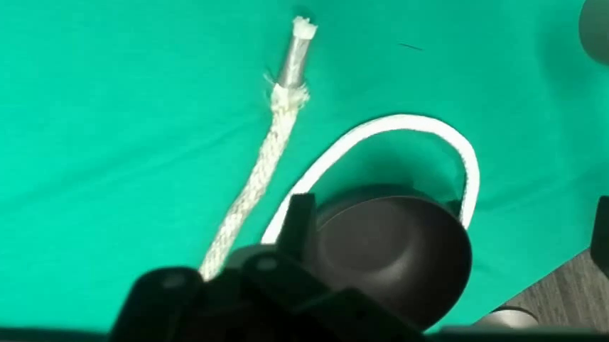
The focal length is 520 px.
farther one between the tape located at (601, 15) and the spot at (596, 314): spot at (596, 314)
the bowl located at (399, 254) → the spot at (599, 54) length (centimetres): 27.7
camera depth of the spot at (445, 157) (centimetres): 51.2
